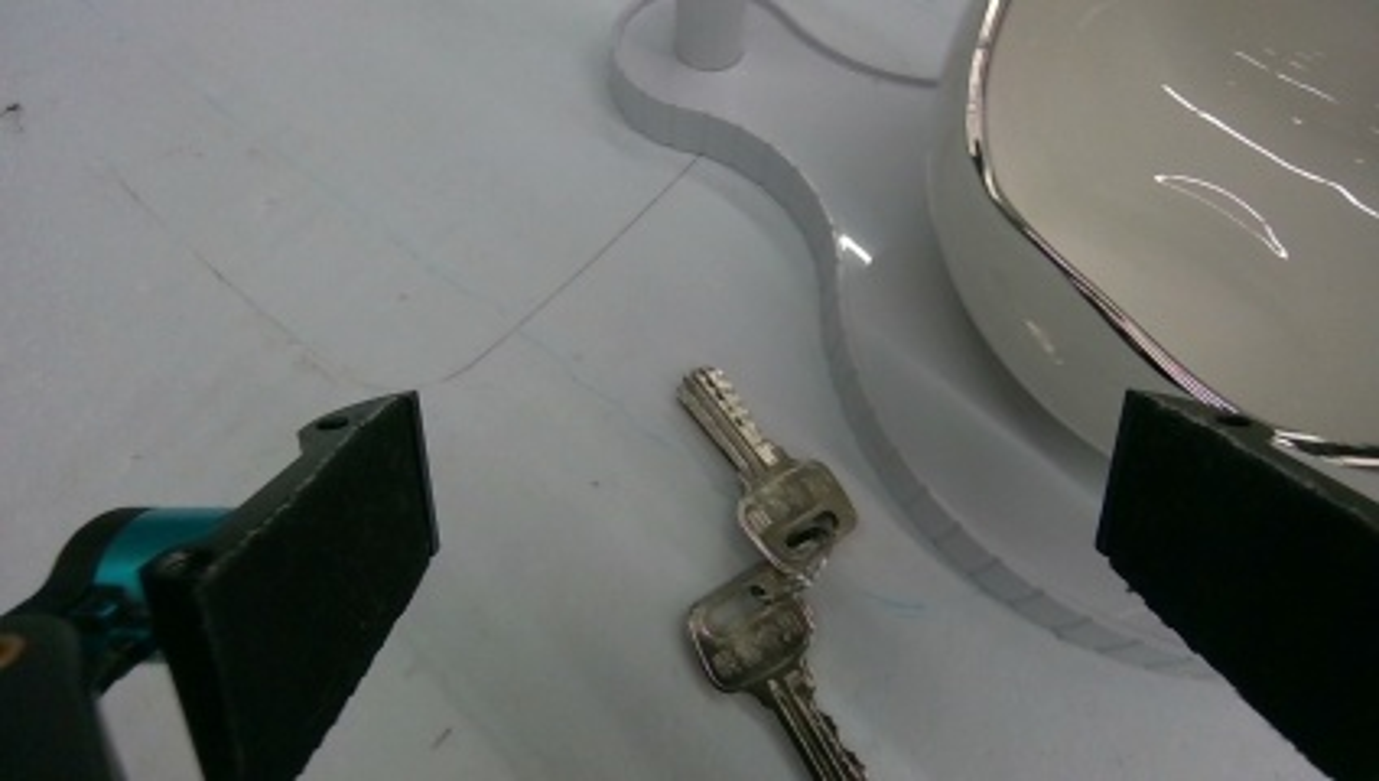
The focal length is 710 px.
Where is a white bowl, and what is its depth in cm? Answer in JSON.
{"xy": [1156, 183], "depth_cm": 17.4}
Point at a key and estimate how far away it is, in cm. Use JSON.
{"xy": [798, 512], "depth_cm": 15.7}
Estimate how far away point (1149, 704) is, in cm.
14.8
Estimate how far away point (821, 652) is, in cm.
15.0
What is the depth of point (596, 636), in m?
0.150
